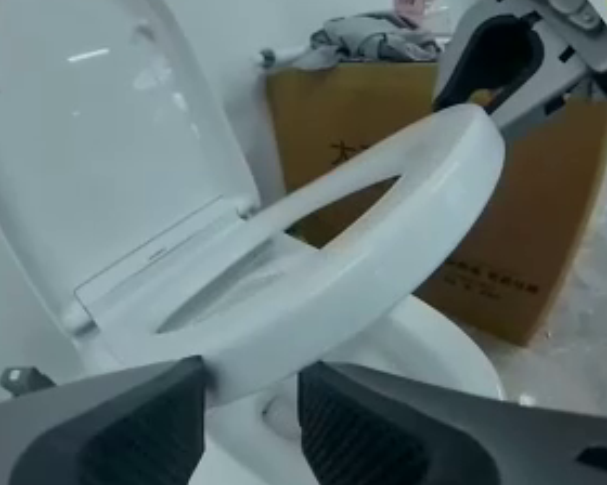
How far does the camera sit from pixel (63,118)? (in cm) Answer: Around 35.4 centimeters.
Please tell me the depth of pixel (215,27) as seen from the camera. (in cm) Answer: Somewhere near 68.0 centimeters.
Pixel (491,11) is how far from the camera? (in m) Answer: I'd say 0.197 meters.
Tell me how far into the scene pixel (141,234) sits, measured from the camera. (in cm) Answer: About 47.9 centimeters.
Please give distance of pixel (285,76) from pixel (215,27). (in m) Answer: About 0.222 meters apart.
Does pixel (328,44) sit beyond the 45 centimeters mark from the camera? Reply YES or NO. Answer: YES
